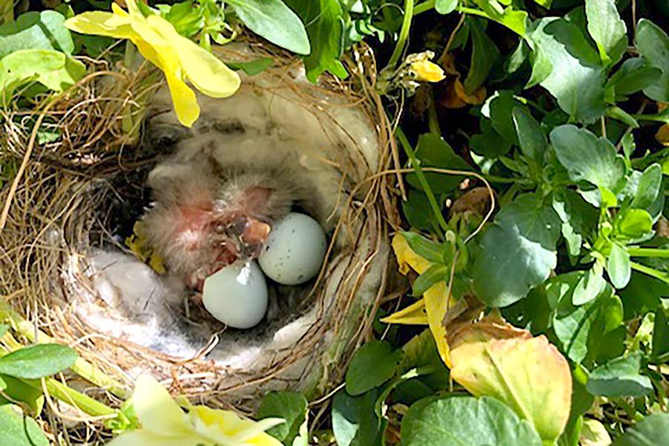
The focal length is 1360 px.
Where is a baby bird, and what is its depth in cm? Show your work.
Pixel: (212, 215)
Edge pixels: (146, 234), (295, 189)
Size in the image = √((295 − 146)² + (234 − 189)²) = 156 px
True size ≈ 4.3 cm
Depth = focal length × true size / size in the image = 1360 × 4.3 / 156 = 37.5 cm
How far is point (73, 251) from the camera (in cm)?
35.7
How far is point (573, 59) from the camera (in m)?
0.294
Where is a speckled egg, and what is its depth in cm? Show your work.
Pixel: (293, 250)
Edge pixels: (276, 281), (312, 218)
Size in the image = √((312 − 276)² + (281 − 218)²) = 73 px
True size ≈ 1.9 cm
Depth = focal length × true size / size in the image = 1360 × 1.9 / 73 = 35.4 cm
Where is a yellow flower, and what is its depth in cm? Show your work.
Pixel: (425, 304)
Edge pixels: (398, 234), (447, 365)
Size in the image = √((447 − 398)² + (365 − 234)²) = 140 px
True size ≈ 3.1 cm
Depth = focal length × true size / size in the image = 1360 × 3.1 / 140 = 30.1 cm
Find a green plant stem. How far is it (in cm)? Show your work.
Pixel: (421, 178)
Edge pixels: (398, 127), (446, 230)
Size in the image = √((446 − 398)² + (230 − 127)²) = 114 px
True size ≈ 2.6 cm
Depth = focal length × true size / size in the image = 1360 × 2.6 / 114 = 31.0 cm
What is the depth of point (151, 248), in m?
0.378
